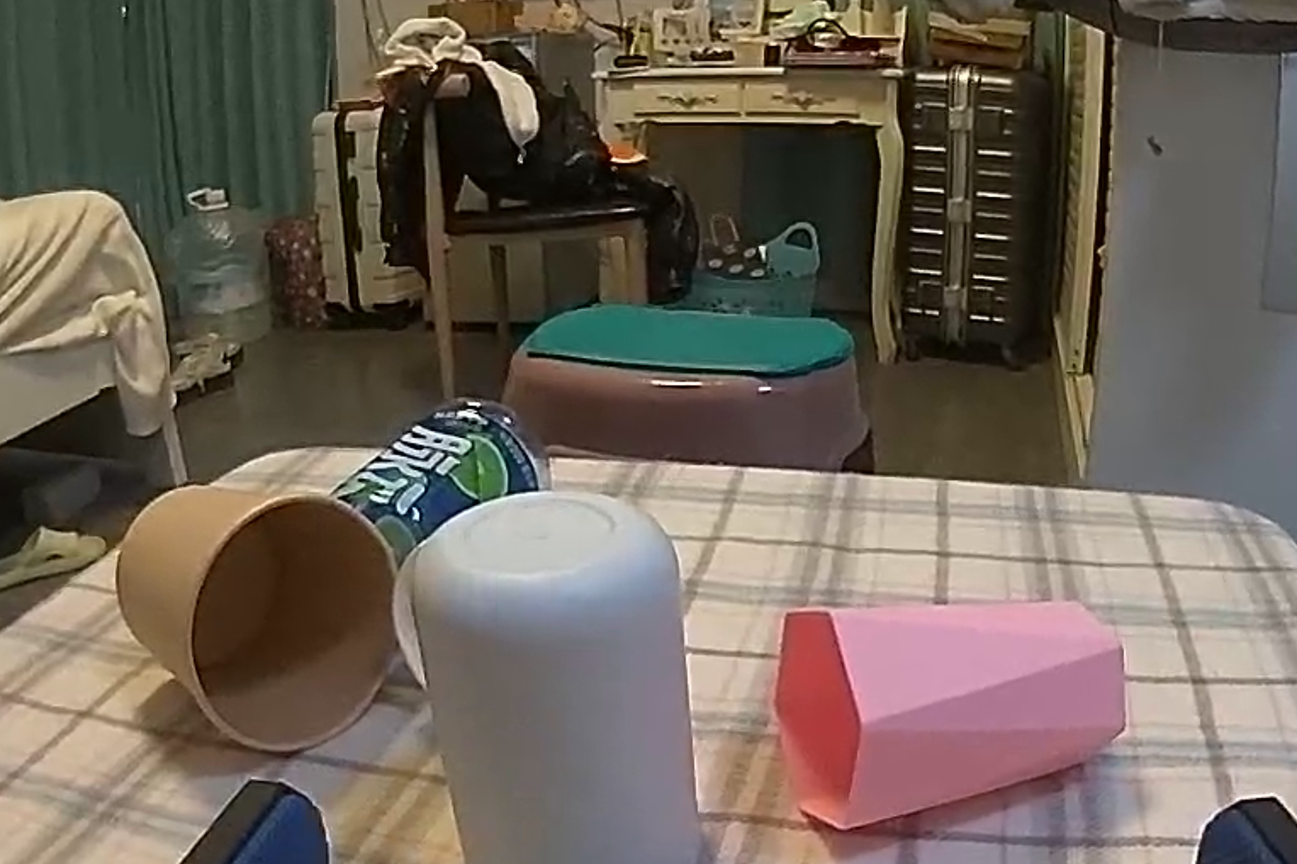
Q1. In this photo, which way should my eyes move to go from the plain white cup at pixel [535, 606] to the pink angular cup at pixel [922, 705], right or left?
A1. right

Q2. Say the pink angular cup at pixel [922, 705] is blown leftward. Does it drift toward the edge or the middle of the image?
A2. the middle

